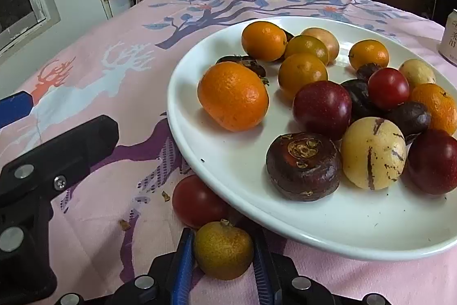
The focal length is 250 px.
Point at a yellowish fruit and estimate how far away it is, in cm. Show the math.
Pixel: (223, 250)
Edges: (195, 234), (248, 266)
Apparent size = sqrt((248 - 195)**2 + (266 - 234)**2) = 62 px
Physical size ~ 2.9 cm
Distance from the camera = focal length * physical size / apparent size = 250 * 2.9 / 62 = 11.7 cm
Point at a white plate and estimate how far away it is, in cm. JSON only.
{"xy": [397, 222], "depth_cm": 11.5}
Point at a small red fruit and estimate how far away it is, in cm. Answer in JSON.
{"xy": [388, 85], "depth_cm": 12.4}
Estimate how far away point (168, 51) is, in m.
0.268
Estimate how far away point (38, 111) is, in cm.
22.8
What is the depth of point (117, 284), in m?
0.119
